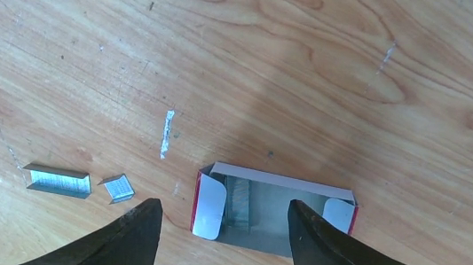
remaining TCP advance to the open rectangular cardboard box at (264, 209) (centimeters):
1.1
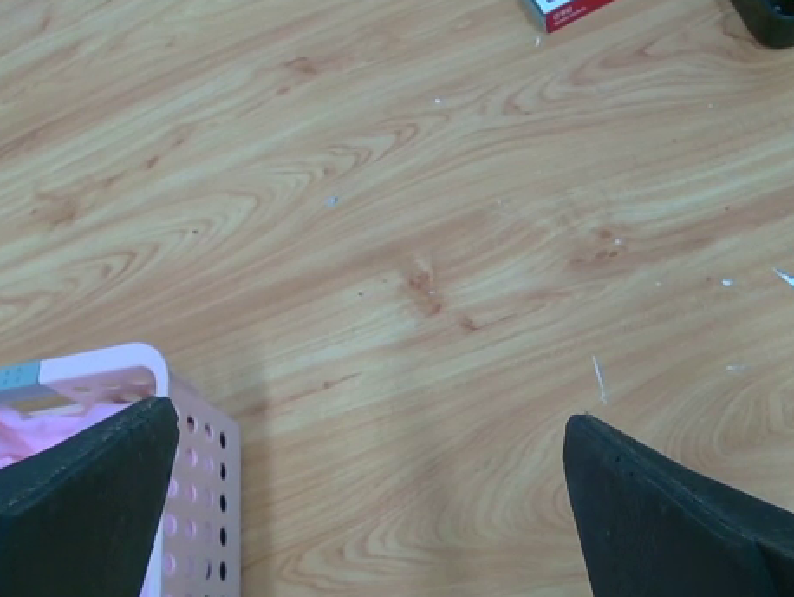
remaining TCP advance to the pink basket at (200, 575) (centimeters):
2.0
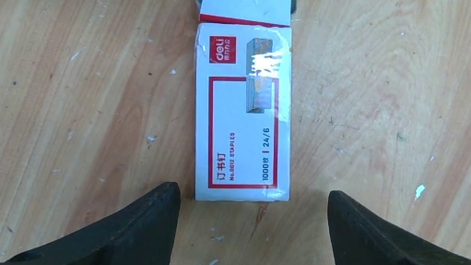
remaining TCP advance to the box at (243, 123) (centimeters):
1.5
